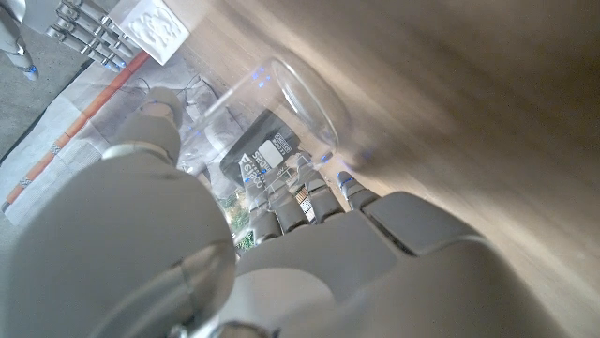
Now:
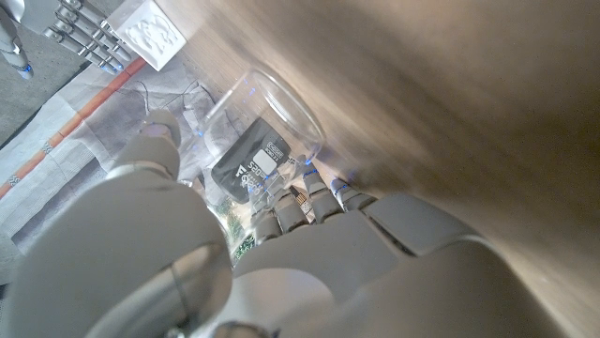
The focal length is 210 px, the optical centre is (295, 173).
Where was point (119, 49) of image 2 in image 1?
[121, 45]
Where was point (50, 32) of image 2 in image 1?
[52, 31]
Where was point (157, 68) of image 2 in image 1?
[162, 62]
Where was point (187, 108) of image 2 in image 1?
[189, 103]
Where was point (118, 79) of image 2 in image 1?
[120, 77]
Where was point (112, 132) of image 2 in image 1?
[117, 131]
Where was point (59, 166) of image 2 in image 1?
[68, 166]
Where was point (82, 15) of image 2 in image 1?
[83, 12]
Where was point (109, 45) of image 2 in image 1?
[110, 42]
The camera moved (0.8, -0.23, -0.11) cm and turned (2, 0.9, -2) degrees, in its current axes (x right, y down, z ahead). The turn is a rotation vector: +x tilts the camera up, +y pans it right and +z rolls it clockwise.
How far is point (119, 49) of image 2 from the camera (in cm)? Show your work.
In image 1: (121, 45)
Lens distortion: small, but non-square pixels can throw off triangulation
Estimated depth ≈ 40.9 cm
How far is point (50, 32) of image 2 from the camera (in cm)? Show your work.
In image 1: (52, 31)
Lens distortion: small, but non-square pixels can throw off triangulation
Estimated depth ≈ 33.2 cm
